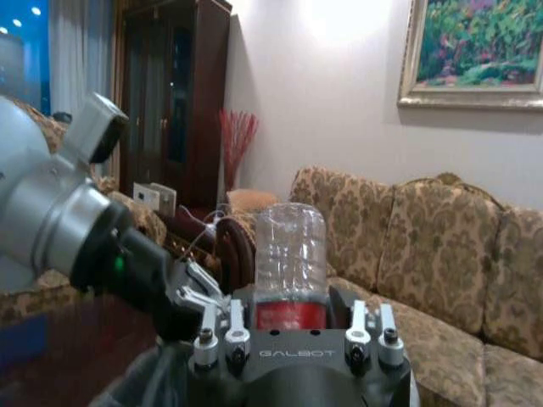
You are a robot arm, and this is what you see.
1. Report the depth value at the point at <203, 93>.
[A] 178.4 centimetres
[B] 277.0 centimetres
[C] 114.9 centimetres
B
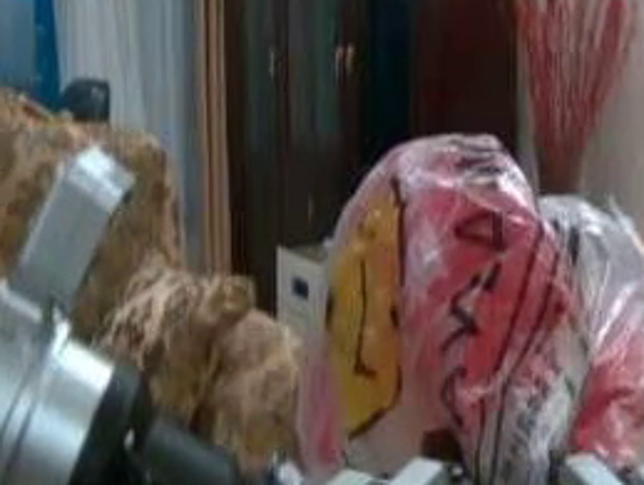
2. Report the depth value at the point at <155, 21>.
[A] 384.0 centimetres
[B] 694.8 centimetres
A
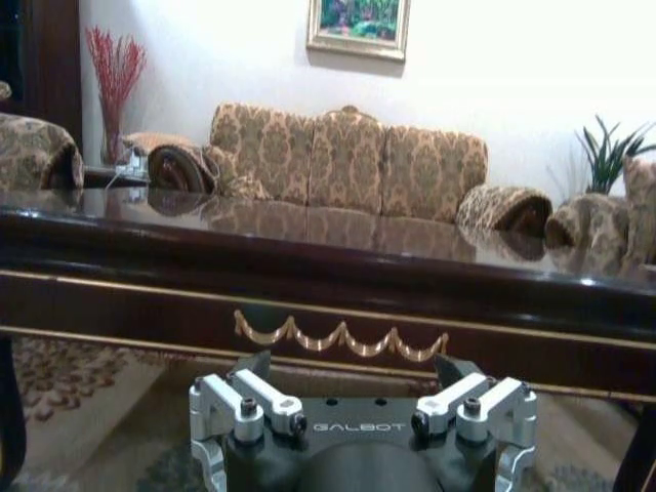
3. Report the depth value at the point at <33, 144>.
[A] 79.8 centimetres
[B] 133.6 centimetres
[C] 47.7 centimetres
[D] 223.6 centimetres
B
